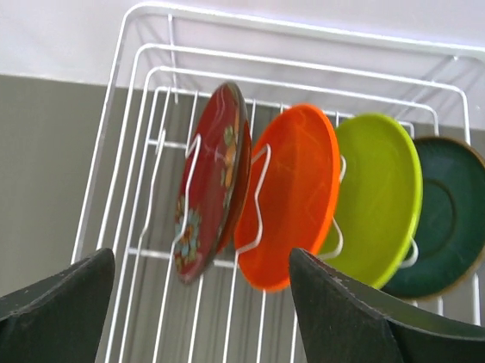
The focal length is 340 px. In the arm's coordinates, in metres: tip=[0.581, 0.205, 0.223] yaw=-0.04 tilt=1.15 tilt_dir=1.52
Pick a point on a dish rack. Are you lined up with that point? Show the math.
Dish rack: at (212, 344)
Where the gripper would land if lowered straight down: (199, 271)
Error right in the image ~ 0.013 m
Error up in the image ~ -0.058 m
Image right, in the arm's axes = (cos(yaw), sin(yaw)) = (cos(-0.04), sin(-0.04)) = (0.999, -0.040)
Image up, in the arm's axes = (-sin(yaw), cos(yaw)) = (0.040, 0.999)
Move = error right * image right + error up * image up = 0.013 * (0.999, -0.040) + (-0.058) * (0.040, 0.999) = (0.011, -0.058) m
Target = tip + move = (0.581, 0.205) + (0.011, -0.058) = (0.592, 0.147) m
Distance to move = sqrt(0.011**2 + (-0.058)**2) = 0.059 m
Lined up (within 0.02 m)? 0.059 >= 0.02, so no
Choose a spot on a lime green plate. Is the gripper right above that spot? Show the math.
Lime green plate: at (378, 208)
Where the gripper would land if lowered straight down: (199, 271)
Error right in the image ~ 0.129 m
Error up in the image ~ 0.045 m
Image right, in the arm's axes = (cos(yaw), sin(yaw)) = (cos(-0.04), sin(-0.04)) = (0.999, -0.040)
Image up, in the arm's axes = (-sin(yaw), cos(yaw)) = (0.040, 0.999)
Move = error right * image right + error up * image up = 0.129 * (0.999, -0.040) + 0.045 * (0.040, 0.999) = (0.131, 0.040) m
Target = tip + move = (0.581, 0.205) + (0.131, 0.040) = (0.712, 0.245) m
Distance to move = sqrt(0.131**2 + 0.040**2) = 0.137 m
Lined up (within 0.02 m)? 0.137 >= 0.02, so no
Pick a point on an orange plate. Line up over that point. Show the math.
Orange plate: at (298, 195)
Where the gripper would land if lowered straight down: (199, 271)
Error right in the image ~ 0.074 m
Error up in the image ~ 0.057 m
Image right, in the arm's axes = (cos(yaw), sin(yaw)) = (cos(-0.04), sin(-0.04)) = (0.999, -0.040)
Image up, in the arm's axes = (-sin(yaw), cos(yaw)) = (0.040, 0.999)
Move = error right * image right + error up * image up = 0.074 * (0.999, -0.040) + 0.057 * (0.040, 0.999) = (0.076, 0.054) m
Target = tip + move = (0.581, 0.205) + (0.076, 0.054) = (0.657, 0.259) m
Distance to move = sqrt(0.076**2 + 0.054**2) = 0.093 m
Lined up before moving (within 0.02 m)? 0.093 >= 0.02, so no
